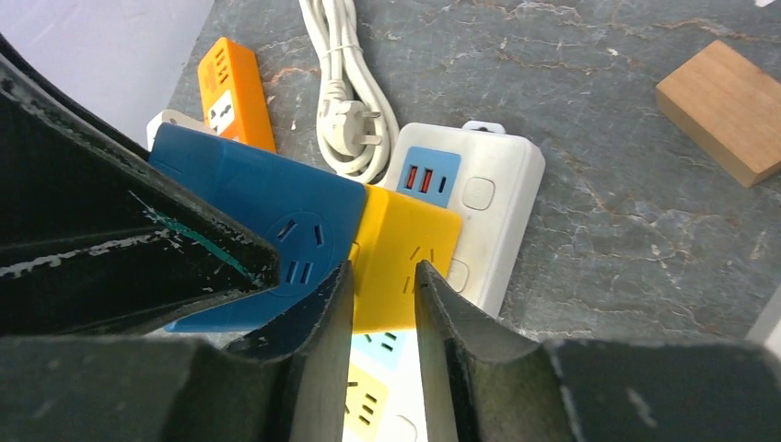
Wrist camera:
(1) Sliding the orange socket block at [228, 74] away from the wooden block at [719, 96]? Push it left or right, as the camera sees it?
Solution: left
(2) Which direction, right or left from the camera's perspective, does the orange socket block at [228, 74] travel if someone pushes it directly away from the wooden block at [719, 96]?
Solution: left
